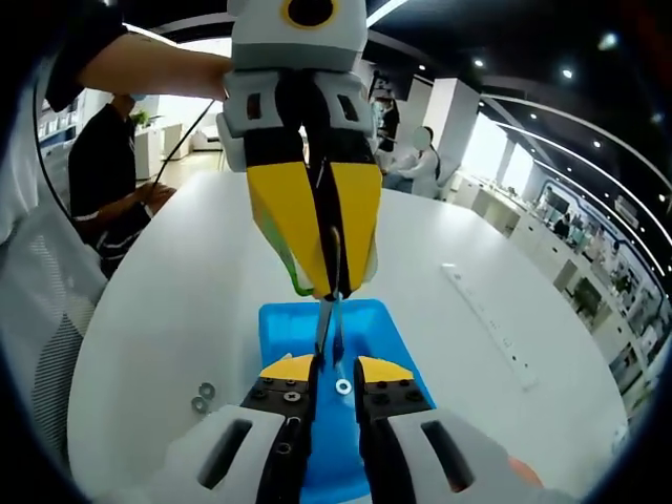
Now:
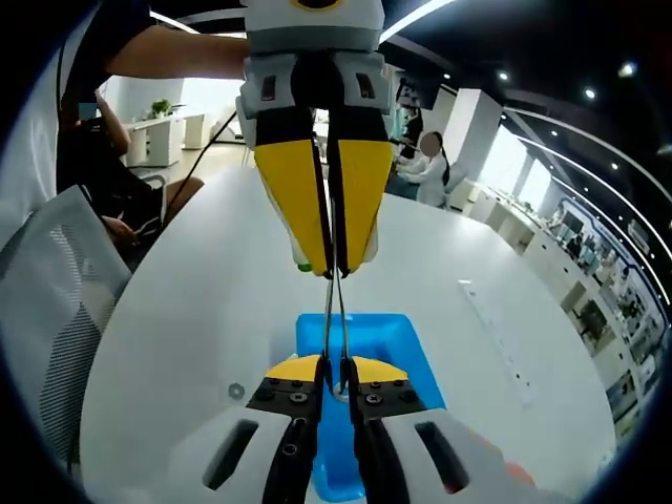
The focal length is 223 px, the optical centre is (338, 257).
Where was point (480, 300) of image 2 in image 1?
[467, 284]
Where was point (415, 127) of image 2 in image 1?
[391, 119]
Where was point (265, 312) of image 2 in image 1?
[235, 309]
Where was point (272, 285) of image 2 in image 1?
[243, 281]
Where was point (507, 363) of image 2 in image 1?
[501, 346]
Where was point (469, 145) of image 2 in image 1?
[449, 134]
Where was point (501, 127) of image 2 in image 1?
[479, 114]
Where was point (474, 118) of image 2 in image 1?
[451, 107]
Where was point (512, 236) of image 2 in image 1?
[499, 221]
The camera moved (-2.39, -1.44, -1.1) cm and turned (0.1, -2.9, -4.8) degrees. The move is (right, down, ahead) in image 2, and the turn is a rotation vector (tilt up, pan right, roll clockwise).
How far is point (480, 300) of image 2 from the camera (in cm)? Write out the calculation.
Match in image 1: (467, 284)
Lens distortion: too large to triangulate
Depth by eye ≈ 38.8 cm
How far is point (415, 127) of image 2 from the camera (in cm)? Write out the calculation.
Match in image 1: (391, 119)
Lens distortion: too large to triangulate
Depth by eye ≈ 179.6 cm
